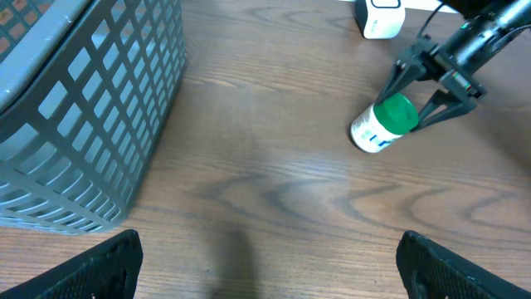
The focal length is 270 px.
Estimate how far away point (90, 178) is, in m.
0.245
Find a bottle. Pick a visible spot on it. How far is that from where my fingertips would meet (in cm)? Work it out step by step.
Where the fingertips would meet: at (265, 245), depth ≈ 9.5 cm
Bottle: at (387, 120), depth ≈ 38.2 cm
Ahead = object depth − fingertip depth = 38.2 − 9.5 = 28.7 cm
Right of the fingertips ≈ 17.2 cm
Down from the fingertips ≈ -7.6 cm
Distance = √(ahead² + right² + down²) = √(28.7² + 17.2² + (-7.6)²) = 34.3 cm
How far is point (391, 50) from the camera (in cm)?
61.2
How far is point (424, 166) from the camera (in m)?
0.460
